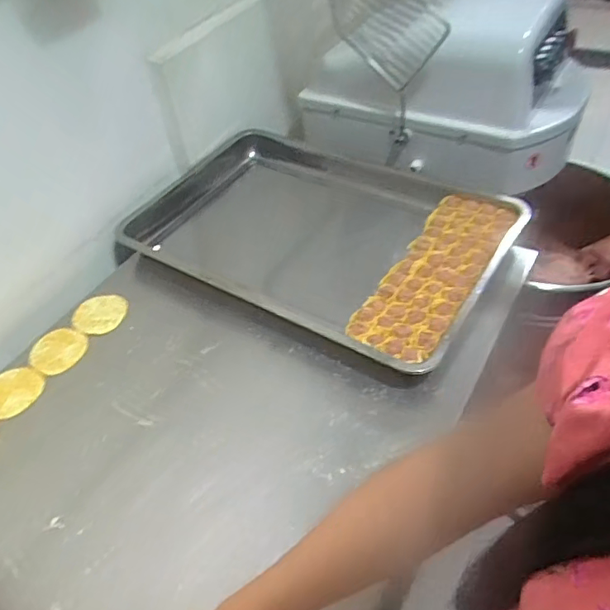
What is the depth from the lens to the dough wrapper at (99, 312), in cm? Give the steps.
Opposite edges: (72, 315), (126, 315)
True size parallel to the image plane ~ 8.6 cm
Apparent size = 126 - 72 = 54 px
Focal length ~ 540 px
Distance = focal length * true size / apparent size = 540 * 8.6 / 54 = 86.0 cm
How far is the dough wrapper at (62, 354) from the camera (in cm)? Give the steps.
Opposite edges: (38, 371), (78, 331)
True size parallel to the image plane ~ 8.6 cm
Apparent size = sqrt((78 - 38)**2 + (371 - 331)**2) = 57 px
Distance = focal length * true size / apparent size = 540 * 8.6 / 57 = 81.5 cm
